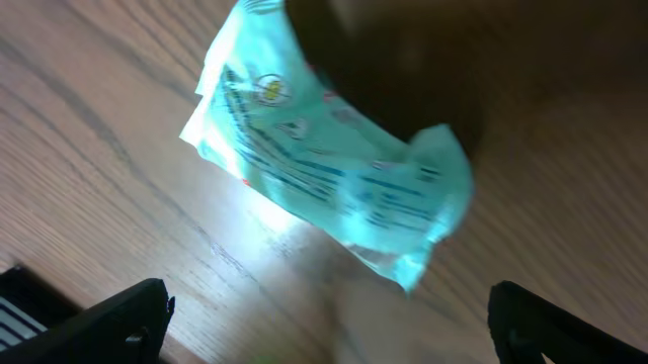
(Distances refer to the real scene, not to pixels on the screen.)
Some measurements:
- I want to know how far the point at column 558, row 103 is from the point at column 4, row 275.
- Somewhere around 35.6 cm.
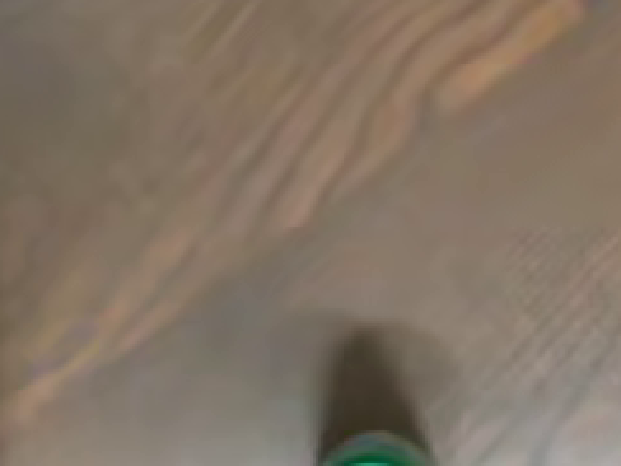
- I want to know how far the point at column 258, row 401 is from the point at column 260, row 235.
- Somewhere around 8.9 cm.
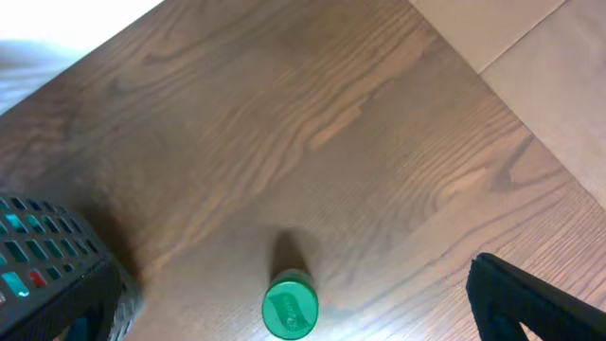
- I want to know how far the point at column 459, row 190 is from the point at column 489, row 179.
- Somewhere around 4.7 cm.
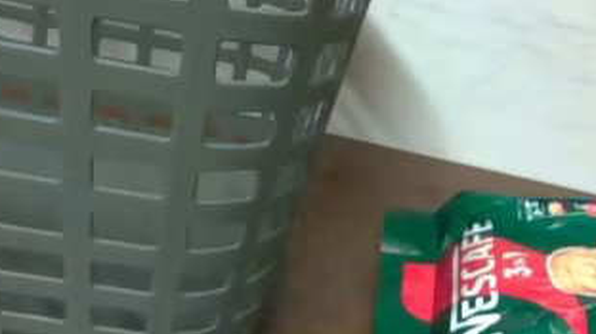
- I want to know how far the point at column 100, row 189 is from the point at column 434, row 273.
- Somewhere around 25.9 cm.
